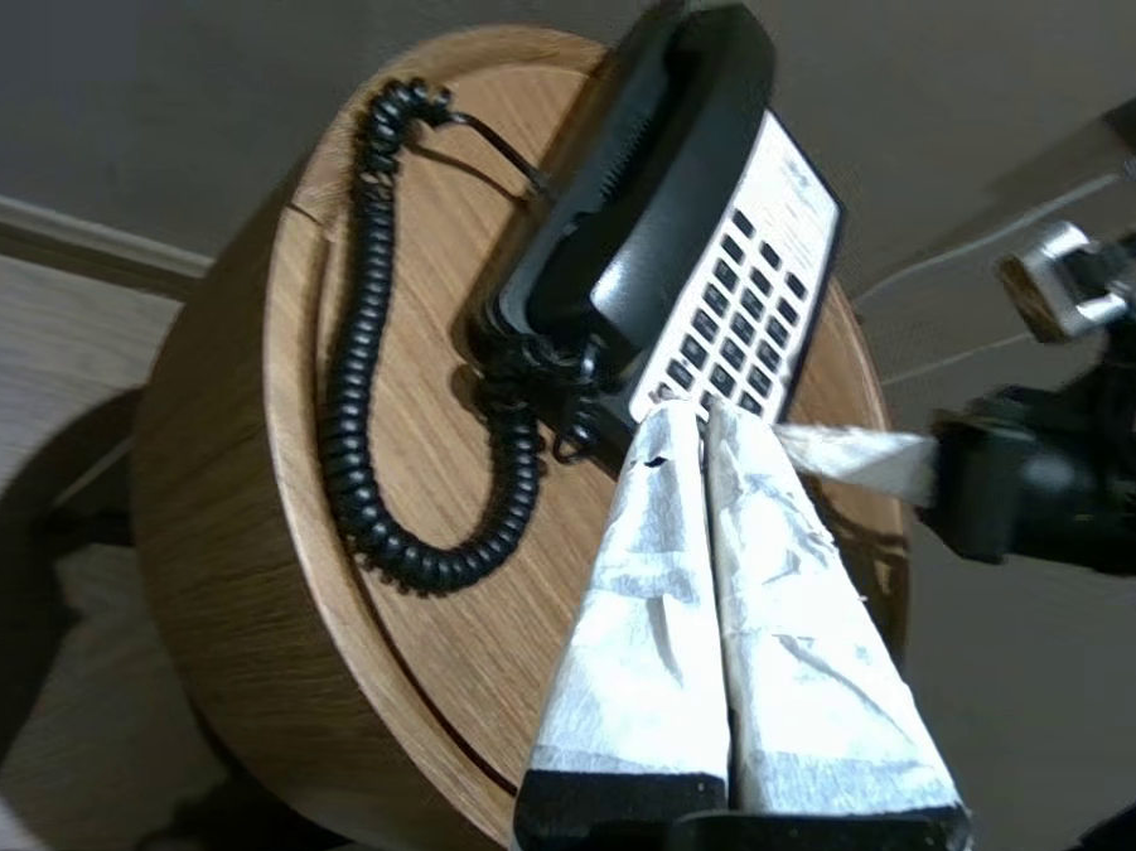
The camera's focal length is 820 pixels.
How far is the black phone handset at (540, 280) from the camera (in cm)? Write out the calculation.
Actual span ≈ 12.3 cm
Edges: (352, 186), (652, 336)
Apparent span = sqrt((652 - 352)^2 + (336 - 186)^2) = 335 px
Depth = focal length * actual span / apparent span = 820 * 12.3 / 335 = 30.1 cm
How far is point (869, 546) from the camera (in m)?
0.51
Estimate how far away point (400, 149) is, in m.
0.31
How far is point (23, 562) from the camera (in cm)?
68.6
